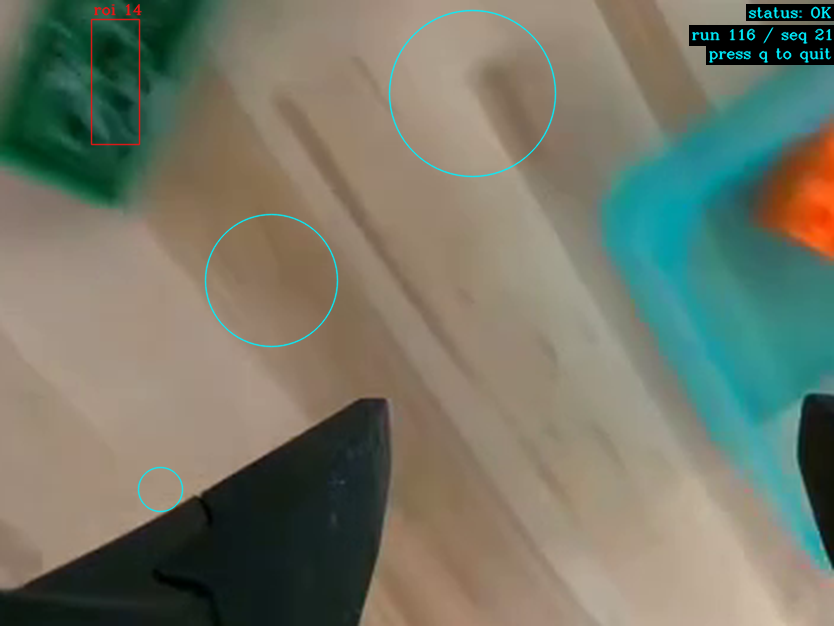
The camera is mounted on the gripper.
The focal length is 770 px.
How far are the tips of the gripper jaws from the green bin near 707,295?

6.0 inches

